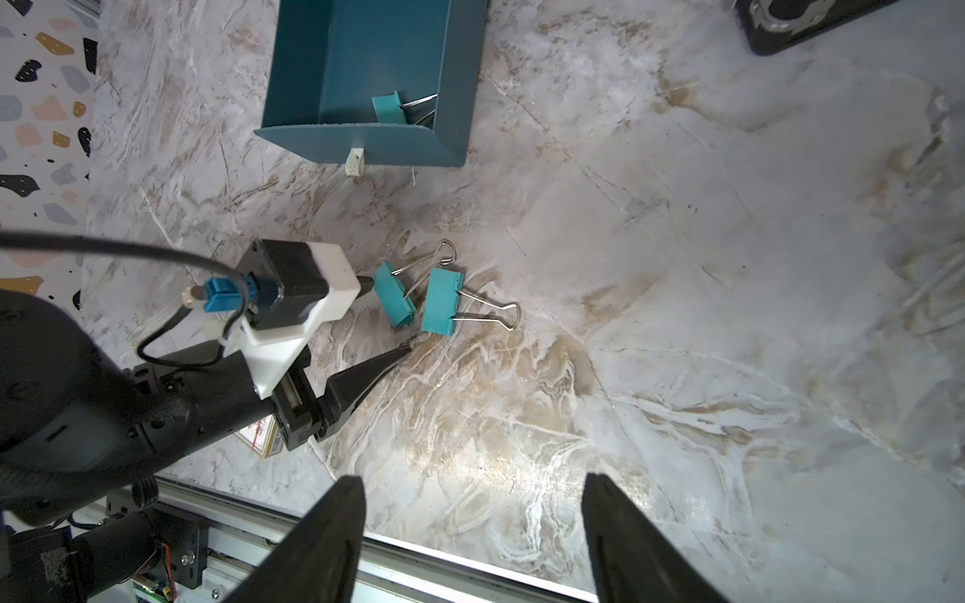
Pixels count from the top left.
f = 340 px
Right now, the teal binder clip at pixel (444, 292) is 19.5 centimeters from the gripper tips.
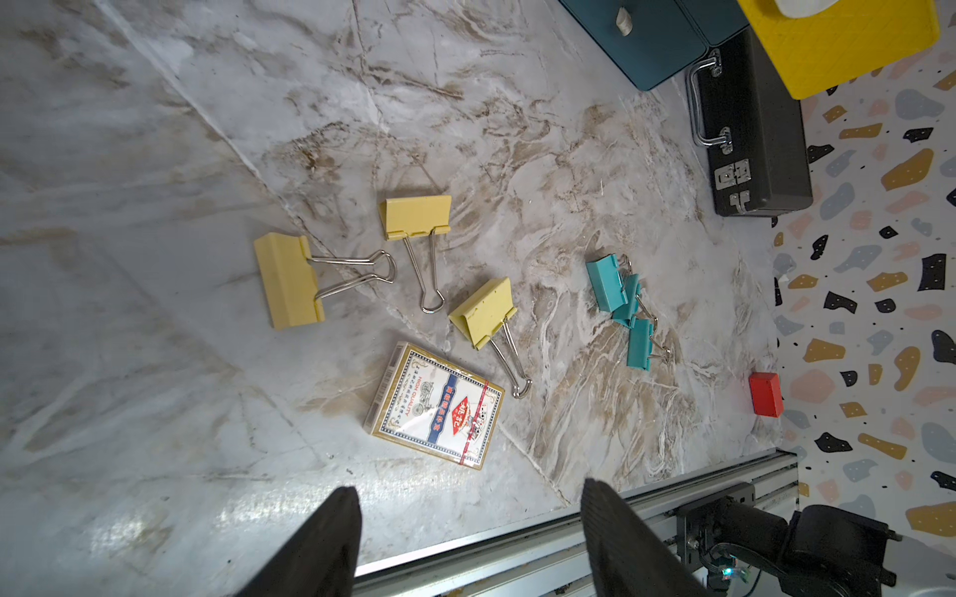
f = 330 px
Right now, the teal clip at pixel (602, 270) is 27.8 centimeters from the gripper tips.
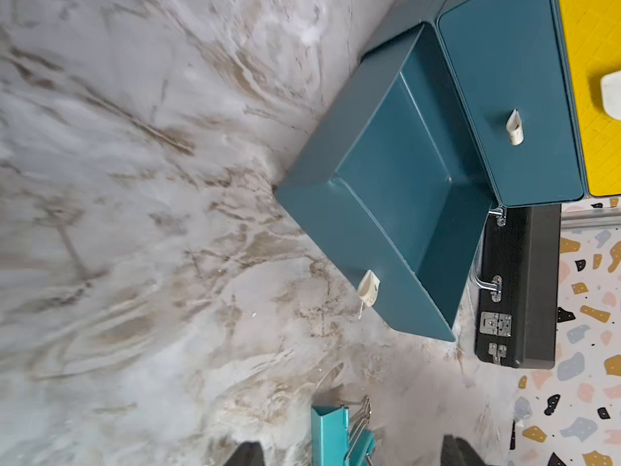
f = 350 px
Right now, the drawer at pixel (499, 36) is 25.4 centimeters from the gripper tips.
